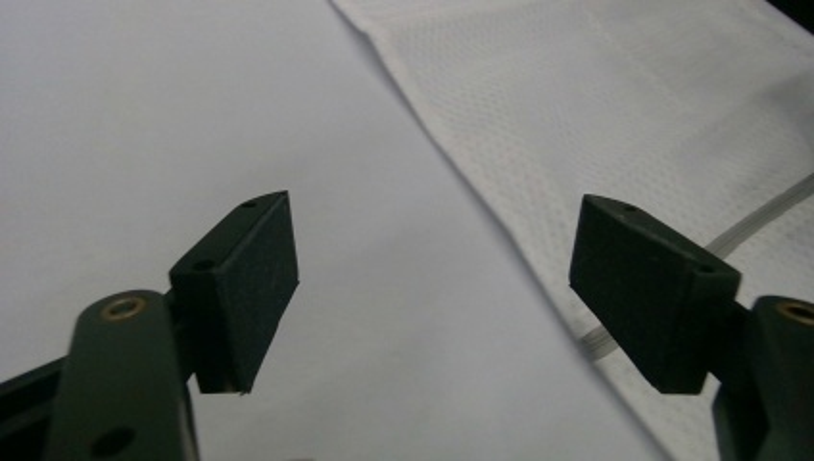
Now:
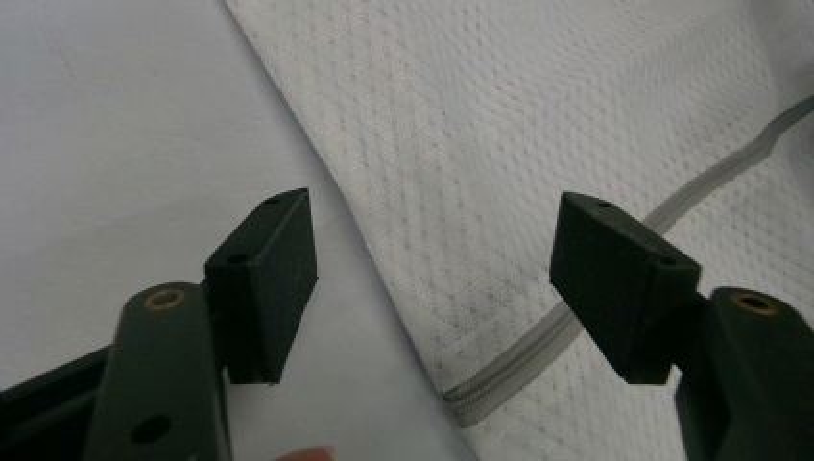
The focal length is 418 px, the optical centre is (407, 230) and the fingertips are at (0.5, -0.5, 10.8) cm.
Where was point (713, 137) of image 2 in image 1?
[758, 186]
